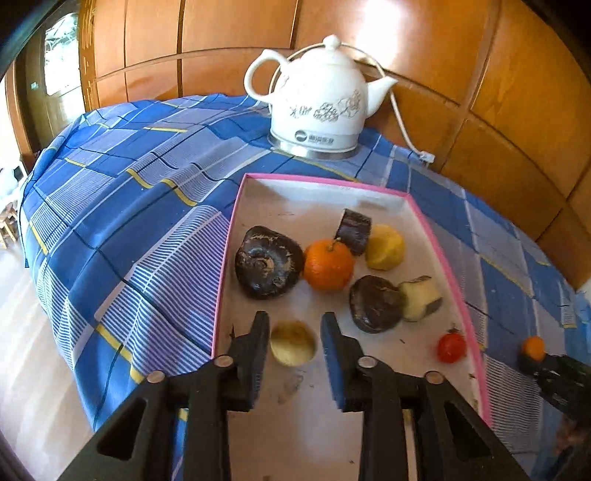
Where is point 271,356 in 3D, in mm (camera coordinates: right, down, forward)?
(-16, 75, 134)

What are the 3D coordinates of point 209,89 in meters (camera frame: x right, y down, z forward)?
(-0.248, -0.449, 0.529)

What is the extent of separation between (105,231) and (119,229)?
1.7 cm

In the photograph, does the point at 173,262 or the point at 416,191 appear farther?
the point at 416,191

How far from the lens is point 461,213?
0.317 meters

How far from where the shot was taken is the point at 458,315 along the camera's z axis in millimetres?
149

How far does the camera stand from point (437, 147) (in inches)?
15.66

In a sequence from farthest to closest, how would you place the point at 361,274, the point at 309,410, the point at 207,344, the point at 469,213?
the point at 469,213
the point at 361,274
the point at 207,344
the point at 309,410

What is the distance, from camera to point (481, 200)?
406 mm

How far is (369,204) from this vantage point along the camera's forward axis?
0.816 ft

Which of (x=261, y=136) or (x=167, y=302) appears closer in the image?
(x=167, y=302)

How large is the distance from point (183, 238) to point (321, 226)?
129mm

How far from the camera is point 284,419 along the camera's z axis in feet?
0.349

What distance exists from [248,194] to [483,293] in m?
0.304

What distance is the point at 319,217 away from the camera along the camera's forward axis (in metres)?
0.230

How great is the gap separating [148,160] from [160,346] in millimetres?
258

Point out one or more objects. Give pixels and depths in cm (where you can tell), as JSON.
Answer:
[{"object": "pink-rimmed white tray", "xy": [417, 207]}, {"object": "small pale yellow fruit", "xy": [292, 342], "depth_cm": 10.5}]

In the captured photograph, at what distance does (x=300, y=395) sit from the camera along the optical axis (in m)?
0.118
